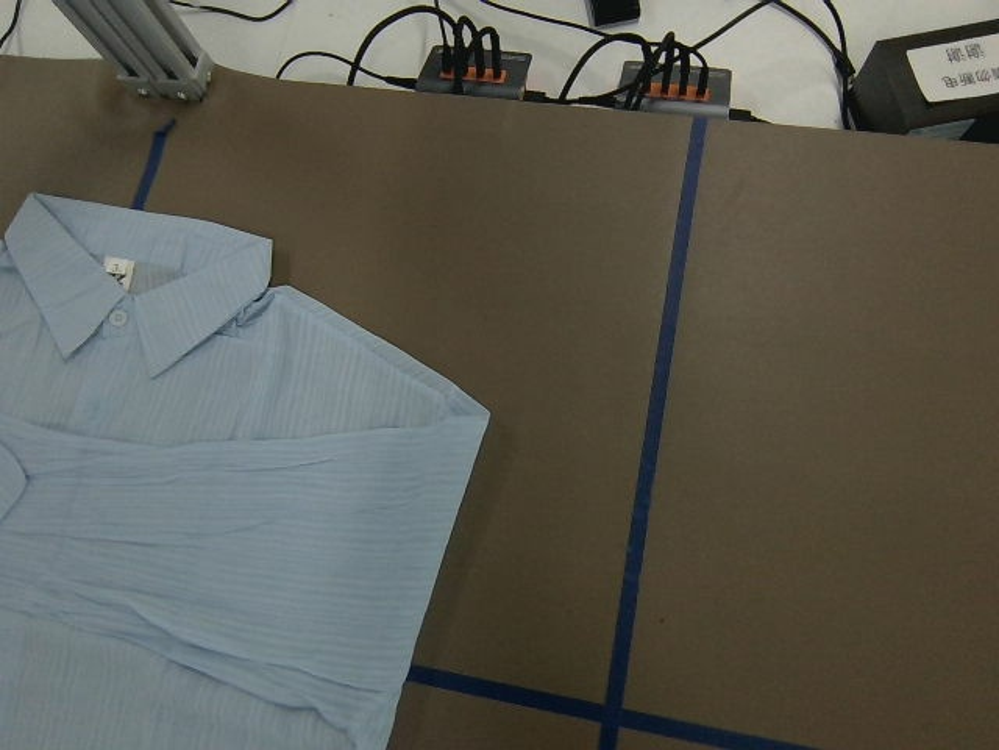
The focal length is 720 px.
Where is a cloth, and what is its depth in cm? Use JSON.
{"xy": [234, 472], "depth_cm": 47.5}
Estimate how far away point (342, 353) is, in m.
0.492
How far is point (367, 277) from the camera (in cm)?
50.7
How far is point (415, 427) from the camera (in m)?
0.471
